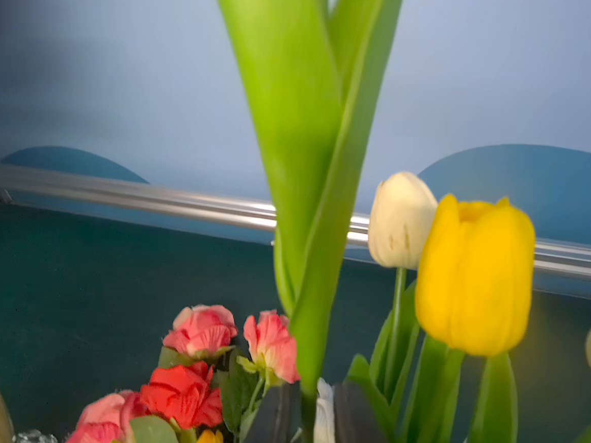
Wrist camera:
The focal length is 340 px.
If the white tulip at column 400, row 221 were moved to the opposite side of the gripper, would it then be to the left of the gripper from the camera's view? yes
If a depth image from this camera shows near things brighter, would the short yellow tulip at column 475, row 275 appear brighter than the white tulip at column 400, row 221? yes
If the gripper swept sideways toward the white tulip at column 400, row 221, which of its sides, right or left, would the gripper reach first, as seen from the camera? left
